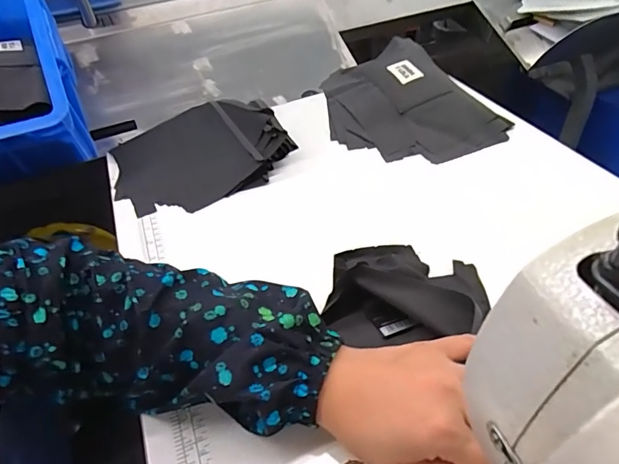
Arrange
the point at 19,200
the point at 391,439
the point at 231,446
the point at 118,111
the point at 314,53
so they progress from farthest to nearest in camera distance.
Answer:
the point at 314,53
the point at 118,111
the point at 19,200
the point at 231,446
the point at 391,439

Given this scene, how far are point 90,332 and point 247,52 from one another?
683 millimetres

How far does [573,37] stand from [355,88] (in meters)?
0.520

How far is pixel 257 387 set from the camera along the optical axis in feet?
0.909

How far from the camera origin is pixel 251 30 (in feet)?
2.848

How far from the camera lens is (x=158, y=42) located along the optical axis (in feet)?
2.770

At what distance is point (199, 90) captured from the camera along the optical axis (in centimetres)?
81.0

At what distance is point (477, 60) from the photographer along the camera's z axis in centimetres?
163.0

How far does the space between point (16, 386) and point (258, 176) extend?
12.65 inches

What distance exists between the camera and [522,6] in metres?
0.960

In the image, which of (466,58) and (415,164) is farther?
(466,58)

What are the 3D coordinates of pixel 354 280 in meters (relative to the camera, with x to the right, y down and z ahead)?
(0.039, 0.042, 0.369)

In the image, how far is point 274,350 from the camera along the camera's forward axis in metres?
0.286

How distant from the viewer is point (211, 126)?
598 mm

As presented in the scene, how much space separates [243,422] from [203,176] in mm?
317

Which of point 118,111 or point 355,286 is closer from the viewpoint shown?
point 355,286

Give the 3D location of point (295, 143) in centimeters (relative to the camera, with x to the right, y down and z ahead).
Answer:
(-1.9, -11.7, 57.1)

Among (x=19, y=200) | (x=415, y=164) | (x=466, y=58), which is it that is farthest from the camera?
(x=466, y=58)

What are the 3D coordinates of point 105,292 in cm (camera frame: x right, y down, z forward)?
(-14.5, 4.3, 30.6)

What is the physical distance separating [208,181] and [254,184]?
0.057 metres

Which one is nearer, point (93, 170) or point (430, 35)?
point (93, 170)

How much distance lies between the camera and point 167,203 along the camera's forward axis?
513 millimetres

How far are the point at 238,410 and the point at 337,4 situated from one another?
886mm
